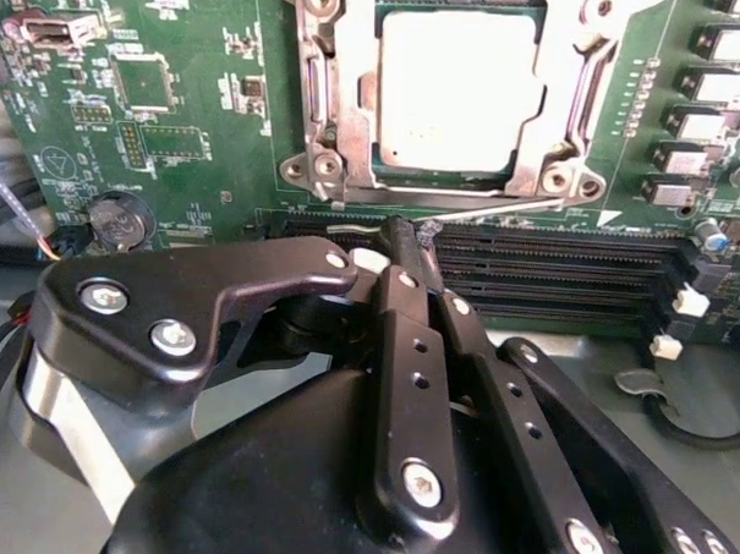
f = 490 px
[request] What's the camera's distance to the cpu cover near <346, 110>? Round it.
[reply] 14 centimetres
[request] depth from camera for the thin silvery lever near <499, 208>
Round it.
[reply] 16 centimetres
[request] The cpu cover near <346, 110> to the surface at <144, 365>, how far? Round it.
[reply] 10 centimetres
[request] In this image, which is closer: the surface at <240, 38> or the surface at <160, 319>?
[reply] the surface at <160, 319>
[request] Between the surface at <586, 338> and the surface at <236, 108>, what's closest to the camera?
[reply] the surface at <236, 108>
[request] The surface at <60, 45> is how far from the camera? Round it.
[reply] 13 centimetres
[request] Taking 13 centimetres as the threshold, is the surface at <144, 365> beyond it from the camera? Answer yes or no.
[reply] no
